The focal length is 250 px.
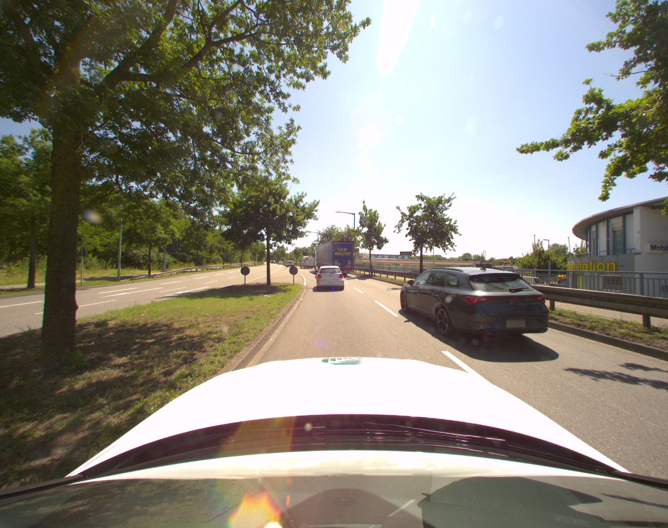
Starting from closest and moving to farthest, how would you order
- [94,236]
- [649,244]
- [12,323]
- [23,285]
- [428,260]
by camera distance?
[12,323] → [649,244] → [23,285] → [94,236] → [428,260]

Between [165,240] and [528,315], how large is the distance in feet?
99.7

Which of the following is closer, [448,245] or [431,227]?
[431,227]

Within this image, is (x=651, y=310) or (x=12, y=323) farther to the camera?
(x=12, y=323)

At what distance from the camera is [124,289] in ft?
54.3

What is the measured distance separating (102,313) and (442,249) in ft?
59.0

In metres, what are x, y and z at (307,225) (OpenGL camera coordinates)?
(-1.99, 2.33, -15.92)

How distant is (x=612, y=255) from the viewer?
52.4 feet

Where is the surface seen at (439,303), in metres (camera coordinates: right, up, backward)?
(2.23, -0.89, -5.55)

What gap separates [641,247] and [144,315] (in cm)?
2488

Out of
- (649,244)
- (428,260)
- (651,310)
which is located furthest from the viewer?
(428,260)

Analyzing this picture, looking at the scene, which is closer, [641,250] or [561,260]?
[641,250]

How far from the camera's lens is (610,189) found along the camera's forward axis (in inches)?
245

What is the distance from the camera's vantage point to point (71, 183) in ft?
11.5

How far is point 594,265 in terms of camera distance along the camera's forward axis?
17.2 meters

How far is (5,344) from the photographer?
443cm

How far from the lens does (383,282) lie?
20302mm

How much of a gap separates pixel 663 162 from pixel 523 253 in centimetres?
3389

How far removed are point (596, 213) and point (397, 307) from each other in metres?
19.1

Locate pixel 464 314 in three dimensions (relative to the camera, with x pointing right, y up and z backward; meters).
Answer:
(2.31, -0.94, -4.59)

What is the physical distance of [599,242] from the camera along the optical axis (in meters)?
18.6

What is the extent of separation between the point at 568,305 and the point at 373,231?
2166 centimetres

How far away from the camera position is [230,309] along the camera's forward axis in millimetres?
8176
